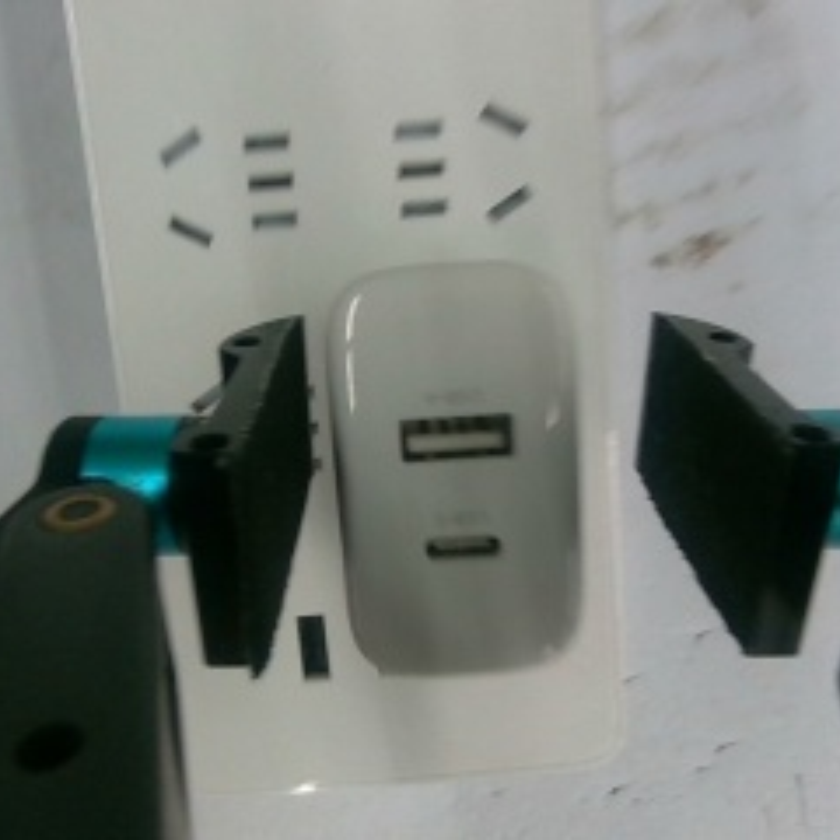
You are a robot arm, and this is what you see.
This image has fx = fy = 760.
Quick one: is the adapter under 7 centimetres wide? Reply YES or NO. YES
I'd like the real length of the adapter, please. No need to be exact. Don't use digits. Seven centimetres
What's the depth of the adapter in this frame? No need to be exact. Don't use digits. Twelve centimetres
